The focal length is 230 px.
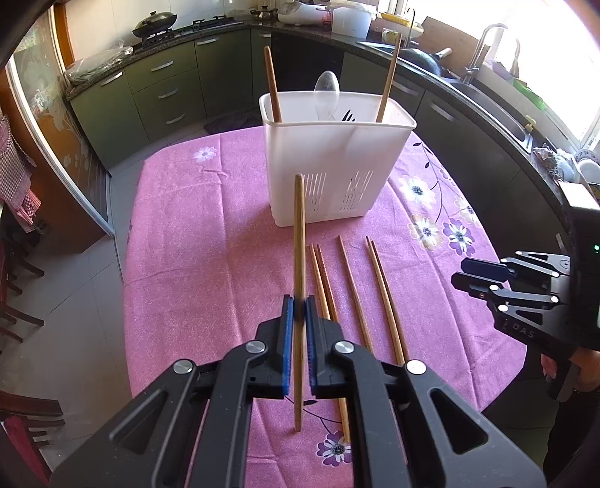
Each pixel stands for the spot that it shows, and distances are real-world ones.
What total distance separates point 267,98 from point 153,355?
0.300 m

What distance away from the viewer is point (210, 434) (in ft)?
0.133

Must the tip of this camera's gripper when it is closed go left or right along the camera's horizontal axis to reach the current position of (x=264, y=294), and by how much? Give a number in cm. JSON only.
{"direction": "left", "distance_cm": 3.8}

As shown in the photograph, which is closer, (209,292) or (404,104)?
(209,292)

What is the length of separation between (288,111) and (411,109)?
27.82 inches

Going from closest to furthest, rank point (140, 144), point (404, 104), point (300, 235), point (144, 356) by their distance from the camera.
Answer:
point (300, 235) < point (144, 356) < point (404, 104) < point (140, 144)

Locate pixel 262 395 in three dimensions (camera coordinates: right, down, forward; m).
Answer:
(-0.012, 0.051, 0.066)

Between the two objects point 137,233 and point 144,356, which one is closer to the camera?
point 144,356

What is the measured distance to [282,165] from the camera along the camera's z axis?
0.648 ft

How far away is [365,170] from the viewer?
224 mm

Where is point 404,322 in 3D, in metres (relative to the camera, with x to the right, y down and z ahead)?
(0.128, 0.092, 0.247)

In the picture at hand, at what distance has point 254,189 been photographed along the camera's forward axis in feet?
1.074

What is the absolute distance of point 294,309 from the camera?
0.116 m

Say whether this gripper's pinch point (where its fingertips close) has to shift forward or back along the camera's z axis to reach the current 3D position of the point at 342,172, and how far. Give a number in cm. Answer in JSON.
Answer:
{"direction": "forward", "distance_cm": 9.1}

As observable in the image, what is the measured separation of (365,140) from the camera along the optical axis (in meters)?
0.185

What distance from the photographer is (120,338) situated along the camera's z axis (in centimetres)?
80.4

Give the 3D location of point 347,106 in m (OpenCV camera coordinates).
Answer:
(0.051, -0.145, 0.204)

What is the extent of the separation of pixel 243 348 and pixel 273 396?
0.021 m

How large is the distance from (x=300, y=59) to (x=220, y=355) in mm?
1304

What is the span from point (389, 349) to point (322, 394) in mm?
201

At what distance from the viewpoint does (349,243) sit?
29.4 cm

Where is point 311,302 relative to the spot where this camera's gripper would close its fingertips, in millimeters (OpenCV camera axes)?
(7, -7, -20)

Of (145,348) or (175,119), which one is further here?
(175,119)

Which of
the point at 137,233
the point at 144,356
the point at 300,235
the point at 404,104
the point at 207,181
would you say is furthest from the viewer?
the point at 404,104

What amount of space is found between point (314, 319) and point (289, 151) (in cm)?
14.2

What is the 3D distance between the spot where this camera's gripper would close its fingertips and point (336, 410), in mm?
160

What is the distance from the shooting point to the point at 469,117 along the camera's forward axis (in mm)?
474
